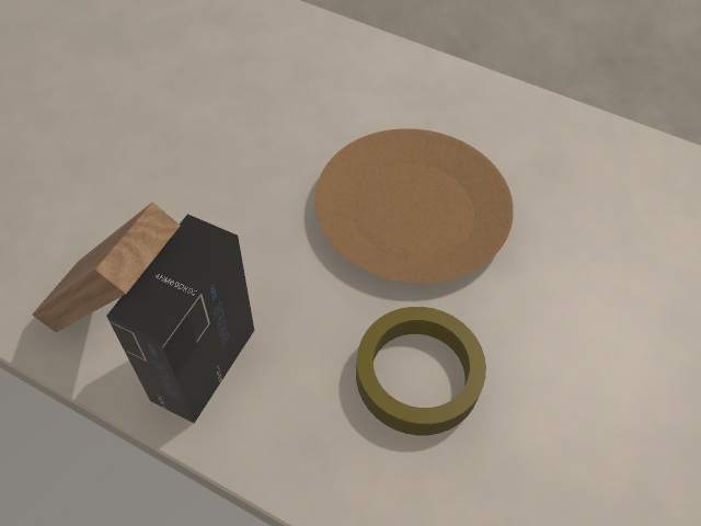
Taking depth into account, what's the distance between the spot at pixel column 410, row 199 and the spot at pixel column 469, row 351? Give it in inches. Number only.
7

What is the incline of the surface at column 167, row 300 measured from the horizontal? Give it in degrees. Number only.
0

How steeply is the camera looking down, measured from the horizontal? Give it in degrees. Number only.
56

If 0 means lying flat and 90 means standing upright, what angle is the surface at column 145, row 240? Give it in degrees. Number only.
38

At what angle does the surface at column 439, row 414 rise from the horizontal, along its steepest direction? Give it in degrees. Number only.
0

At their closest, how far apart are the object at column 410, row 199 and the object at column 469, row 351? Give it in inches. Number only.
1

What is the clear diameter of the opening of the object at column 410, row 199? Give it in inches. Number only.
7

